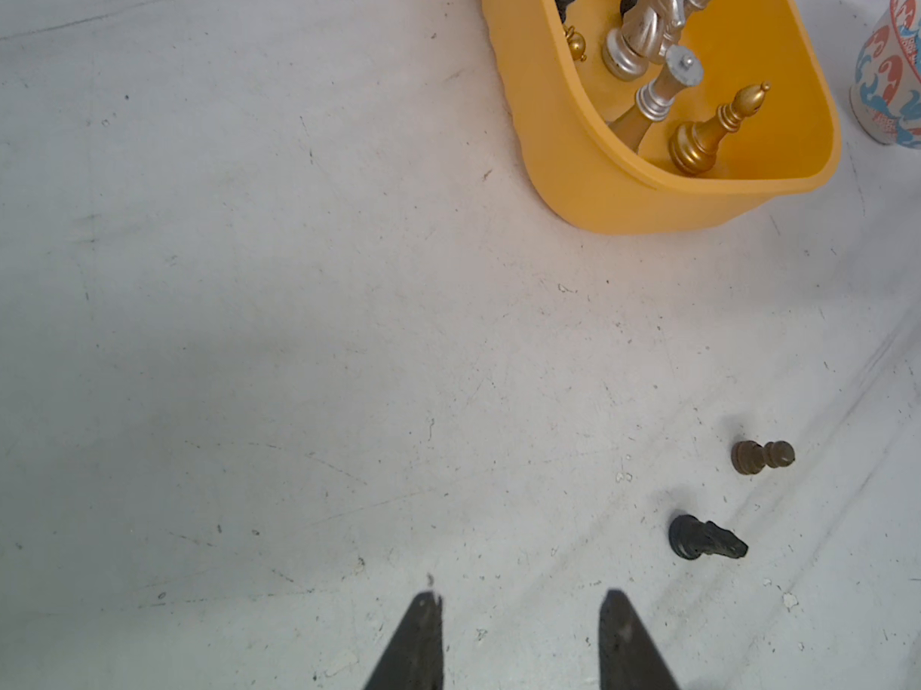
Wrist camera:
sideways move to the brown pawn at pixel (753, 457): 5 in right
fingertip plane to the brown pawn at pixel (753, 457): 5 in
required lateral move for the small black pawn at pixel (693, 535): right
